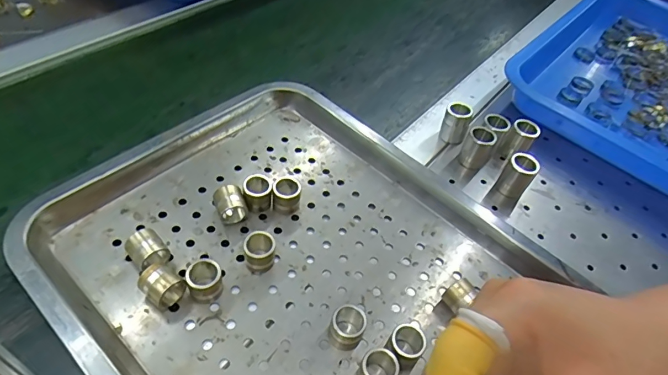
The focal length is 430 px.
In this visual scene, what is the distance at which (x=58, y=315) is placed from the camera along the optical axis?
0.235 metres

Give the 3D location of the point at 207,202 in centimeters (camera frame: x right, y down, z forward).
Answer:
(-9.1, 1.1, 31.4)

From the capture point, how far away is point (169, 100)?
408 mm

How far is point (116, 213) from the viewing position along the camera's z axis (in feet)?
0.982

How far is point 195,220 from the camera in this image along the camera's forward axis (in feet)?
0.999

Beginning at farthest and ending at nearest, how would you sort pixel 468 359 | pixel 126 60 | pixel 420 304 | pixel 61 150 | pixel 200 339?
pixel 126 60 > pixel 61 150 > pixel 420 304 > pixel 200 339 > pixel 468 359

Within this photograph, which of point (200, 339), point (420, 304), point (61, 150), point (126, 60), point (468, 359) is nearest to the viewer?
point (468, 359)

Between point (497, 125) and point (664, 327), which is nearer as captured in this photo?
point (664, 327)

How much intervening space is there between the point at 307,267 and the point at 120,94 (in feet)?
0.835

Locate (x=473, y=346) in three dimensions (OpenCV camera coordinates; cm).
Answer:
(5.2, 6.0, 16.3)

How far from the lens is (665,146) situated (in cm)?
43.4

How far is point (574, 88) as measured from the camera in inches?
18.96

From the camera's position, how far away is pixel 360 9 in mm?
586

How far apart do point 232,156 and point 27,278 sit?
15.7cm

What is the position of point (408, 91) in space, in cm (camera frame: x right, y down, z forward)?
(7.8, -10.1, 45.6)

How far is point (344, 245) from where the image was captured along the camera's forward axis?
306 mm

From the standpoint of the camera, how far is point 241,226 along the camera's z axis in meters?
0.306

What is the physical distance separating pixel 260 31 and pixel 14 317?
0.379m

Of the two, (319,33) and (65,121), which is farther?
(319,33)

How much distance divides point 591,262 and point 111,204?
0.353 metres

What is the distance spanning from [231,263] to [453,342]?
165mm

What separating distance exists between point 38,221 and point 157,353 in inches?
4.53
